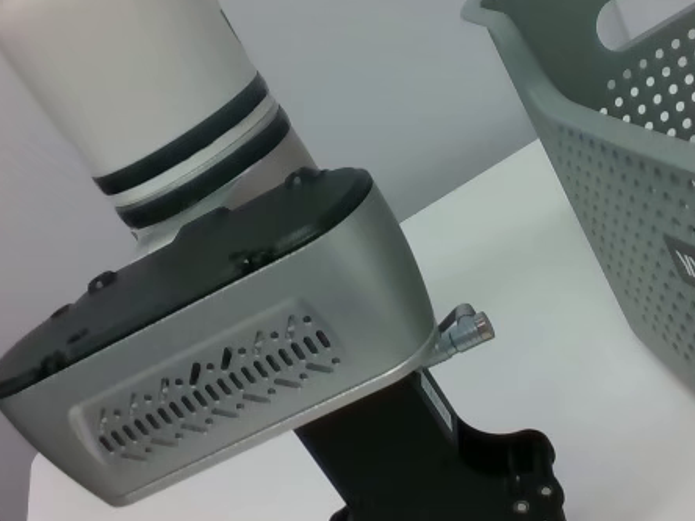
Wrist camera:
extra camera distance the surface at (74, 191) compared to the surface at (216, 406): 55 cm.
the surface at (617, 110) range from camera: 47 cm.
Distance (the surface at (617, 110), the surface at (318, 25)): 36 cm.
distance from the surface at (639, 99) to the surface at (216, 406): 32 cm.
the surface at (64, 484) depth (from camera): 67 cm.
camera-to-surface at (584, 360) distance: 49 cm.
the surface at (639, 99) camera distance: 47 cm.
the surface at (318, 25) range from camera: 77 cm.
